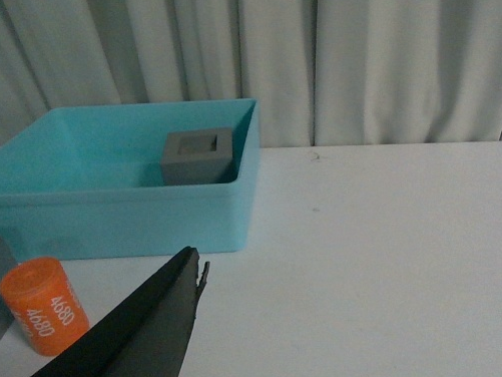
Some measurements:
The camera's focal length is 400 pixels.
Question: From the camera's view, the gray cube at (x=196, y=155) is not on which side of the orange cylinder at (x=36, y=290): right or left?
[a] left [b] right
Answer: [a]

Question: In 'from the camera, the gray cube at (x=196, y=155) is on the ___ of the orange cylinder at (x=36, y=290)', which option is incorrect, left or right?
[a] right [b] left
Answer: [b]

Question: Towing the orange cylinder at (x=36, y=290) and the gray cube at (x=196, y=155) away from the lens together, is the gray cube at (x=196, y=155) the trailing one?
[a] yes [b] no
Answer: [b]

